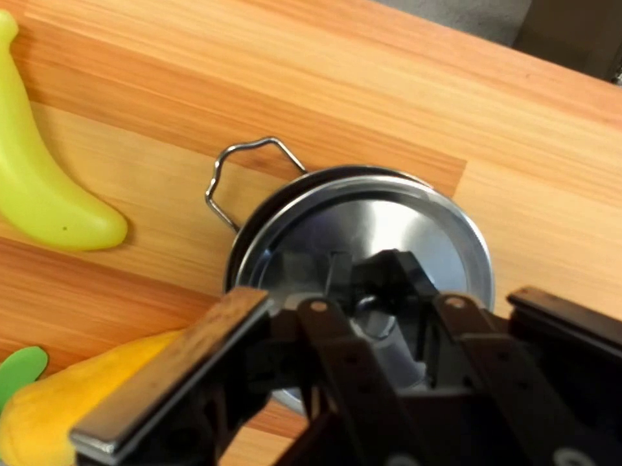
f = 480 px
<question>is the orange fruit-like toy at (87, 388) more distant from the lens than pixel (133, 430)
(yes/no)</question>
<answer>Yes</answer>
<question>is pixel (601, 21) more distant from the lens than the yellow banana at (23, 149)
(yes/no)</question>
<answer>Yes</answer>
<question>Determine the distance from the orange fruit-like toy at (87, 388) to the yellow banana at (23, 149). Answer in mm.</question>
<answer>Looks like 97 millimeters.</answer>
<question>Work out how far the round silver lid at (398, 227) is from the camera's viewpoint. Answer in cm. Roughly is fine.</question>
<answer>Its depth is about 18 centimeters.</answer>
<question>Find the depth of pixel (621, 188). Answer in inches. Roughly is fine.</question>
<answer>Roughly 8 inches from the viewpoint.</answer>
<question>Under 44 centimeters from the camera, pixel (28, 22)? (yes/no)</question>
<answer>Yes</answer>
